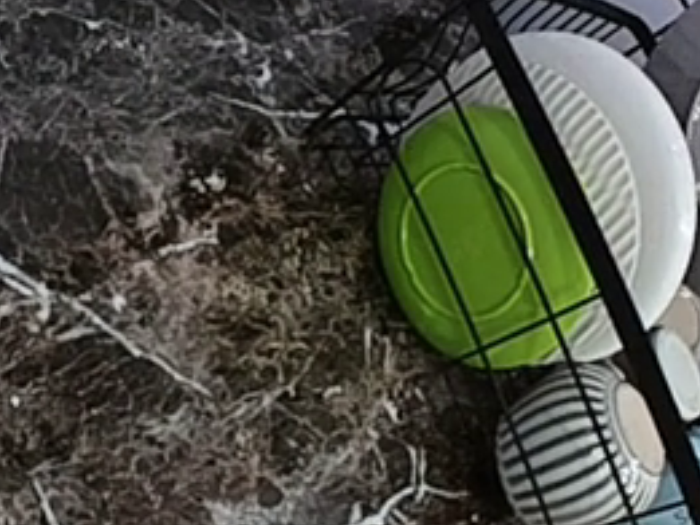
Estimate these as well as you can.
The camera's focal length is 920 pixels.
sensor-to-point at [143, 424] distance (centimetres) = 39.9
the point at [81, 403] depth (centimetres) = 38.0
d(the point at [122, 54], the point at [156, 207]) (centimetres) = 9.5
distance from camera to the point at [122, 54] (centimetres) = 48.6
